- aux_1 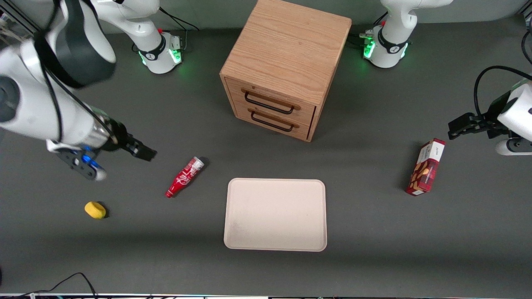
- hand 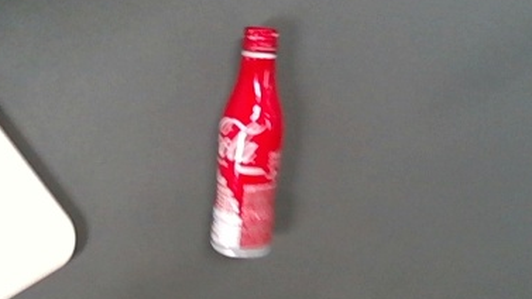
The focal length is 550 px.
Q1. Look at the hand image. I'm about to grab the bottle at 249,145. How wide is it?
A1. About 5.2 cm.

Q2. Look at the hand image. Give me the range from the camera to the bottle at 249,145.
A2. About 42.9 cm.

